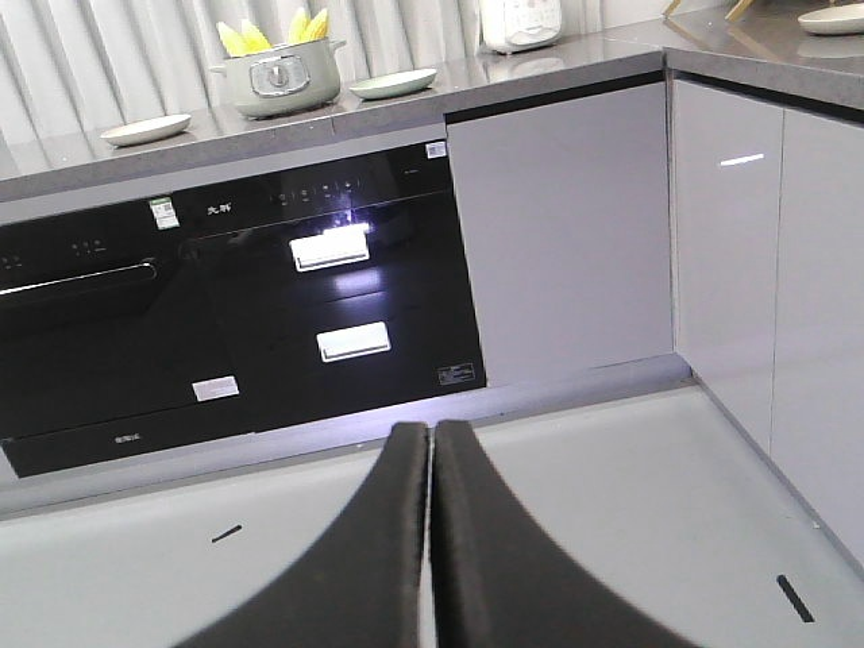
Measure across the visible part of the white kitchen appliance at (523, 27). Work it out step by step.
Real span ≈ 20.8 cm
Edges: (482, 27), (560, 27)
Span in pixels = 560 - 482 = 78 px
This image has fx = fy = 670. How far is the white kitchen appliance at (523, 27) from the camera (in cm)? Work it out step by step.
Depth = focal length * real span / span in pixels = 670 * 20.8 / 78 = 178.7 cm
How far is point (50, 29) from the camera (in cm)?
185.8
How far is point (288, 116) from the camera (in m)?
1.456
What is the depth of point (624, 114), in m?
1.402
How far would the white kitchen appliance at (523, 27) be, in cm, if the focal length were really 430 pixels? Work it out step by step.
Depth = focal length * real span / span in pixels = 430 * 20.8 / 78 = 114.7 cm
